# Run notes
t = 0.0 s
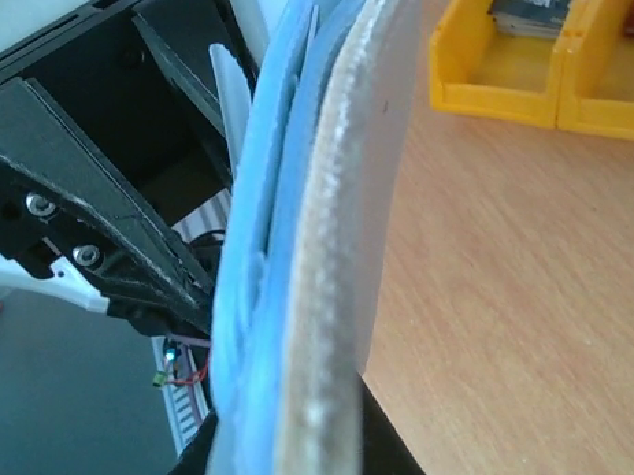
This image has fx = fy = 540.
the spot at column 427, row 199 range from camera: 51.9 cm
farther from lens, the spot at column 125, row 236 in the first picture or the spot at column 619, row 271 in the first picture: The spot at column 619, row 271 in the first picture
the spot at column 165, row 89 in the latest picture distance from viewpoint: 15.4 cm
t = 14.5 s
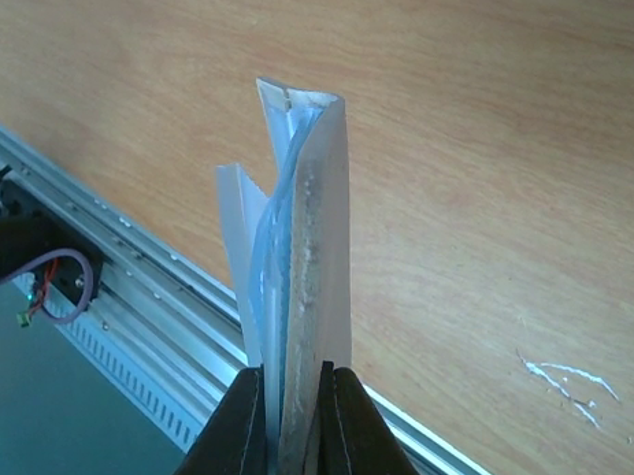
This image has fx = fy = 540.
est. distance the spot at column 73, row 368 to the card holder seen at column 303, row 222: 56.9 cm
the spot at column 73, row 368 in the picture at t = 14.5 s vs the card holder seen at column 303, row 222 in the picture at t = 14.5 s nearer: The card holder seen at column 303, row 222 in the picture at t = 14.5 s
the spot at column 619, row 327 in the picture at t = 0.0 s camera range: 40.3 cm
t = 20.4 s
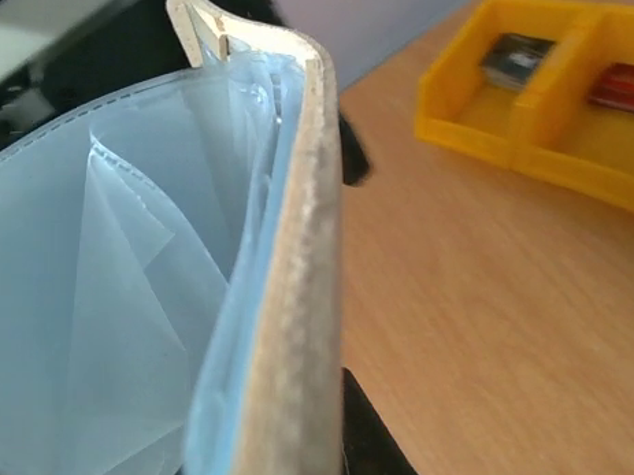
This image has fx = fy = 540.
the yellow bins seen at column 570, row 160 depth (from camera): 48.7 cm
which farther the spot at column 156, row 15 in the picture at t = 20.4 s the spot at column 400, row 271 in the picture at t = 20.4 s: The spot at column 400, row 271 in the picture at t = 20.4 s
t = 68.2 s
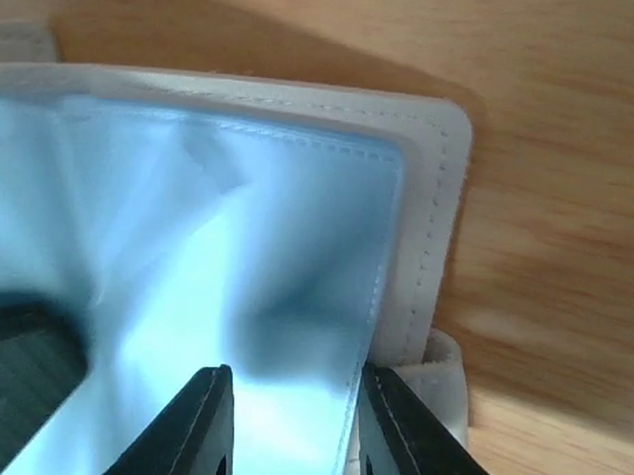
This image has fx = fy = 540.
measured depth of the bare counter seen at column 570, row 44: 6.7 cm
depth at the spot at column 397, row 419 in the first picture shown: 45.4 cm
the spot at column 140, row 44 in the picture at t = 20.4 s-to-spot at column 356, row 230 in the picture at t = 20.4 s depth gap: 46.4 cm
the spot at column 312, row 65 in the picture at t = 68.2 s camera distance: 8.3 cm
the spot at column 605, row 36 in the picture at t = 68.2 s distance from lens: 6.5 cm
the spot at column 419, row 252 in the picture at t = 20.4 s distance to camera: 56.2 cm
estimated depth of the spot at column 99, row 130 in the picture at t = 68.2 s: 9.2 cm
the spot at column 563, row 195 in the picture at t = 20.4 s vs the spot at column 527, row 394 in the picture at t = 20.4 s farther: The spot at column 563, row 195 in the picture at t = 20.4 s
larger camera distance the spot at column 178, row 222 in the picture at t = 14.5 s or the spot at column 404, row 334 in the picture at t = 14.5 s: The spot at column 178, row 222 in the picture at t = 14.5 s
